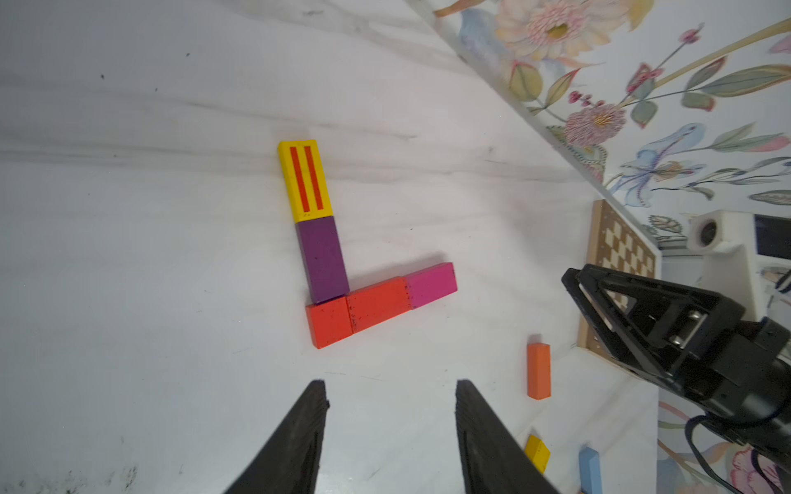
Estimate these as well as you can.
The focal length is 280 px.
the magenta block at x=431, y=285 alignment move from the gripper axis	right 3.7 centimetres; down 6.7 centimetres
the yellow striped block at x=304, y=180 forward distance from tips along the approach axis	14.6 centimetres
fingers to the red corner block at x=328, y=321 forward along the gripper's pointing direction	10.1 centimetres
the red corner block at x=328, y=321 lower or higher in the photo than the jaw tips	higher
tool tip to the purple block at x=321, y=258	13.5 centimetres
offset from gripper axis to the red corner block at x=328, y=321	left 4.8 centimetres; down 5.9 centimetres
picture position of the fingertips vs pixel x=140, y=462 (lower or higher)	higher
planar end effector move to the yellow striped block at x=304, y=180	left 6.7 centimetres; up 3.1 centimetres
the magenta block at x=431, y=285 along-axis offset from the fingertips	15.7 centimetres
